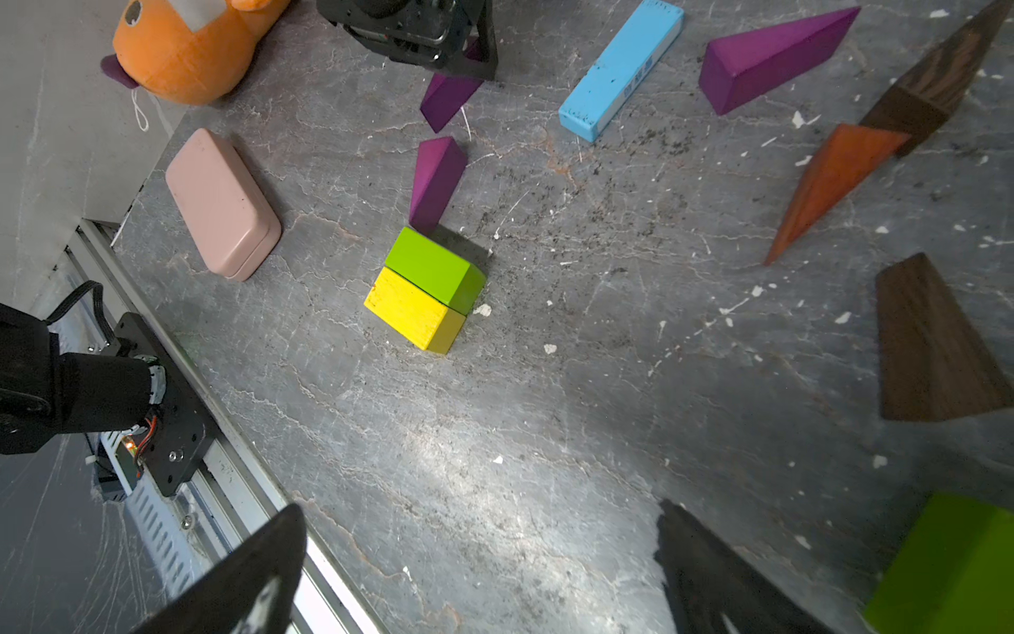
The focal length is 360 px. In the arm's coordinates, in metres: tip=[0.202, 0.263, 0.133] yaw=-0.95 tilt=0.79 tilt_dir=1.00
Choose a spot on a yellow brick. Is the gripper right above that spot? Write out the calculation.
Yellow brick: pixel (417, 315)
Spot straight below the gripper: (564, 465)
Gap right in the picture ≈ -0.084 m
Gap up in the picture ≈ 0.084 m
Picture right, in the arm's axes = (cos(yaw), sin(yaw)) = (cos(-0.95), sin(-0.95)) = (0.582, -0.813)
Picture up, in the arm's axes = (-sin(yaw), cos(yaw)) = (0.813, 0.582)
Move = gap right * picture right + gap up * picture up = -0.084 * (0.582, -0.813) + 0.084 * (0.813, 0.582) = (0.019, 0.117) m
New position = tip + move = (0.202, 0.263) + (0.019, 0.117) = (0.221, 0.380) m
Length of the move = sqrt(0.019^2 + 0.117^2) = 0.119 m
Lined up (within 0.02 m)? 0.119 >= 0.02, so no
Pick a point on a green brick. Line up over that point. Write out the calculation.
Green brick: pixel (420, 260)
Spot straight below the gripper: (564, 465)
Gap right in the picture ≈ -0.083 m
Gap up in the picture ≈ 0.118 m
Picture right, in the arm's axes = (cos(yaw), sin(yaw)) = (cos(-0.95), sin(-0.95)) = (0.582, -0.813)
Picture up, in the arm's axes = (-sin(yaw), cos(yaw)) = (0.813, 0.582)
Move = gap right * picture right + gap up * picture up = -0.083 * (0.582, -0.813) + 0.118 * (0.813, 0.582) = (0.048, 0.136) m
New position = tip + move = (0.202, 0.263) + (0.048, 0.136) = (0.250, 0.399) m
Length of the move = sqrt(0.048^2 + 0.136^2) = 0.144 m
Lined up before the move (within 0.02 m)? 0.144 >= 0.02, so no
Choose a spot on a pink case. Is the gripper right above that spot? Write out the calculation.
Pink case: pixel (234, 225)
Spot straight below the gripper: (564, 465)
Gap right in the picture ≈ -0.273 m
Gap up in the picture ≈ 0.174 m
Picture right, in the arm's axes = (cos(yaw), sin(yaw)) = (cos(-0.95), sin(-0.95)) = (0.582, -0.813)
Picture up, in the arm's axes = (-sin(yaw), cos(yaw)) = (0.813, 0.582)
Move = gap right * picture right + gap up * picture up = -0.273 * (0.582, -0.813) + 0.174 * (0.813, 0.582) = (-0.017, 0.323) m
New position = tip + move = (0.202, 0.263) + (-0.017, 0.323) = (0.185, 0.586) m
Length of the move = sqrt((-0.017)^2 + 0.323^2) = 0.323 m
Lined up (within 0.02 m)? 0.323 >= 0.02, so no
